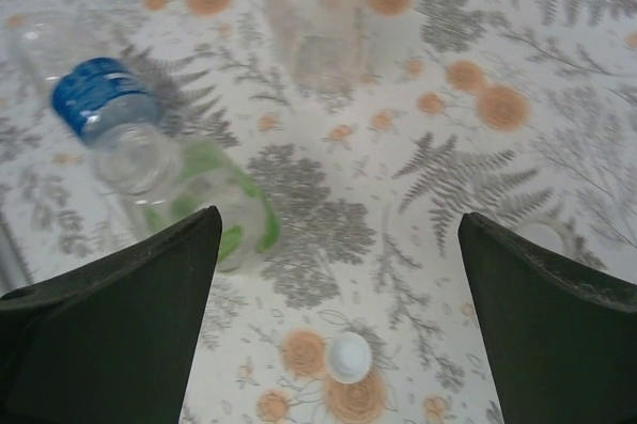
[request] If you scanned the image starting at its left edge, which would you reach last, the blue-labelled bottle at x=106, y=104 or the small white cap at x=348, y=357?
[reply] the small white cap
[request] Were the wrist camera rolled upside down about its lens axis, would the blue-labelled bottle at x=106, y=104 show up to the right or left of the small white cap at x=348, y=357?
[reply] right
